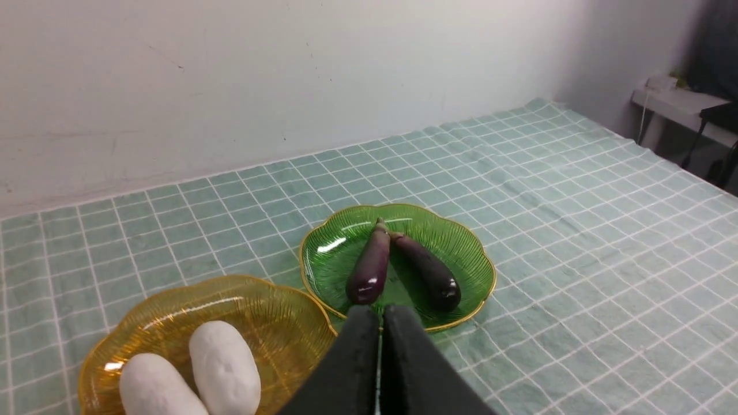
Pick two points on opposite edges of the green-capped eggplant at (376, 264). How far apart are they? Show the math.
True size ≈ 3.9 cm
Edges: (359, 257), (387, 270)
Size in the image = √((387 − 359)² + (270 − 257)²) = 31 px
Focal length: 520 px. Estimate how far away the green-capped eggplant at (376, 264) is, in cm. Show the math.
Depth = focal length × true size ÷ size in the image = 520 × 3.9 ÷ 31 = 65.4 cm
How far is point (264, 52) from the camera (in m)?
0.80
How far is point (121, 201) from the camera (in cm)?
78.2
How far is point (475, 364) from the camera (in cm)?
58.1
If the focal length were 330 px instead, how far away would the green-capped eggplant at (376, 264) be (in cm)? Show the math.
Depth = focal length × true size ÷ size in the image = 330 × 3.9 ÷ 31 = 41.5 cm
